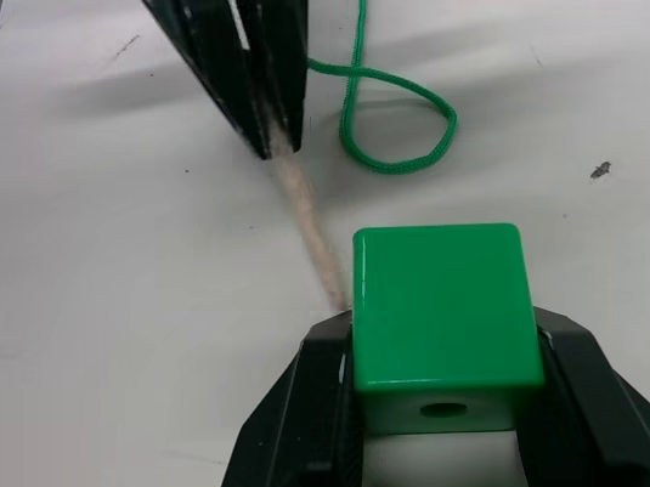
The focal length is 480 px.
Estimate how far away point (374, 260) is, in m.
0.073
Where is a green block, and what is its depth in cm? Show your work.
Position in the image: (442, 310)
Endpoints: (354, 333), (536, 325)
Apparent span = √((536 - 354)² + (333 - 325)²) = 182 px
Actual span ≈ 2.6 cm
Distance from the camera = focal length × actual span / apparent span = 480 × 2.6 / 182 = 6.9 cm
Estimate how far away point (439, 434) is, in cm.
8.7
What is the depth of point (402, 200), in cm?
11.7
